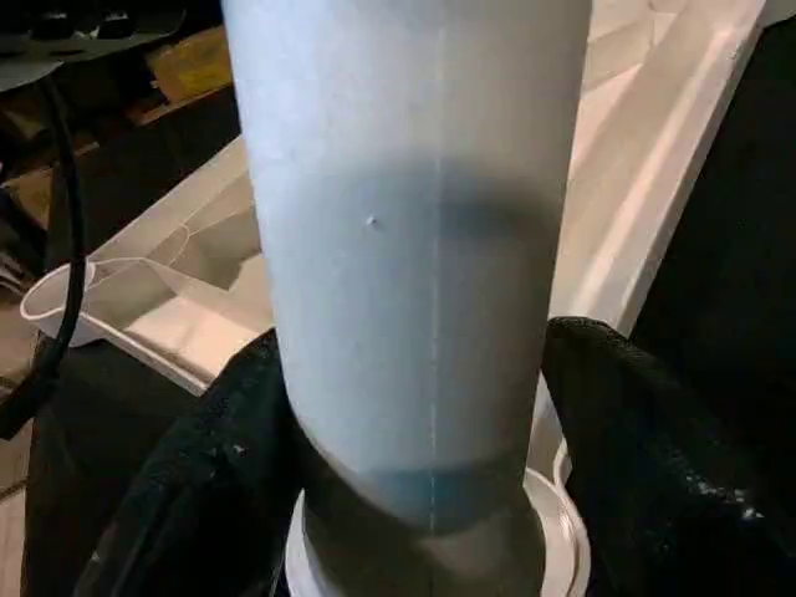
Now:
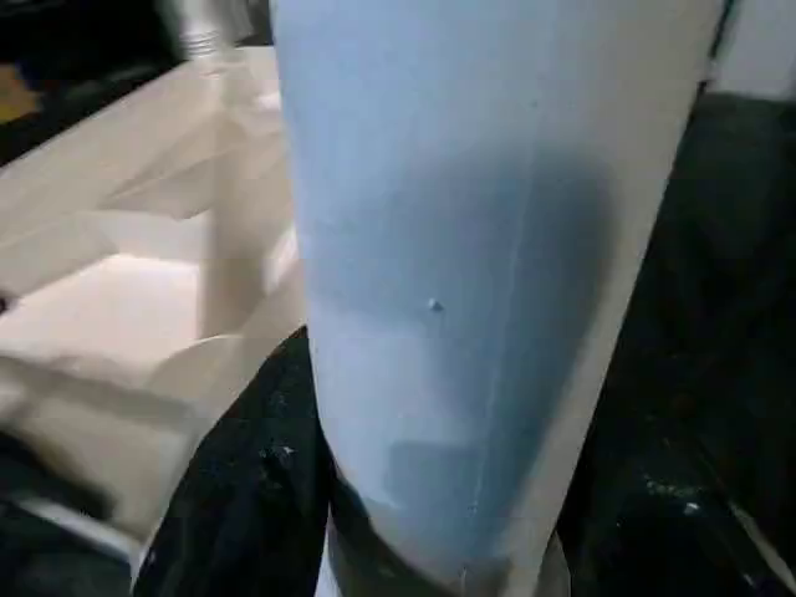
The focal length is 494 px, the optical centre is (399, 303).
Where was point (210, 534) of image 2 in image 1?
on the gripper
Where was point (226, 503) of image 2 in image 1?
on the gripper
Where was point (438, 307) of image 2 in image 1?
moved
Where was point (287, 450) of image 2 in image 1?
on the gripper
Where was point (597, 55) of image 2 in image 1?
out of view
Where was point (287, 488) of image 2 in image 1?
on the gripper
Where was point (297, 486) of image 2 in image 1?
on the gripper
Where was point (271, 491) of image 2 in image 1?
on the gripper
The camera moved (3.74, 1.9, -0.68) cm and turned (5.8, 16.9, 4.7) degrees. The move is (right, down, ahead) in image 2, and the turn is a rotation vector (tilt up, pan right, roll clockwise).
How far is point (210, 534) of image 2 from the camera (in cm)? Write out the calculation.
In image 1: it moves with the camera, so can't triangulate
Depth: about 5.3 cm
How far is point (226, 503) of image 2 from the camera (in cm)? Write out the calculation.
In image 1: it moves with the camera, so can't triangulate
Depth: about 5.6 cm
